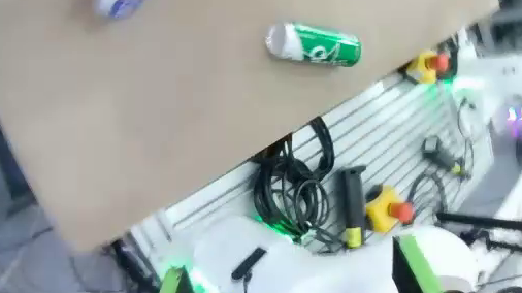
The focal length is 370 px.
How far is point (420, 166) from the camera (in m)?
0.913
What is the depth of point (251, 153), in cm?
49.2
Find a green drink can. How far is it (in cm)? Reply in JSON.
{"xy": [290, 40], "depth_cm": 45.3}
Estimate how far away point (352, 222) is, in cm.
73.1
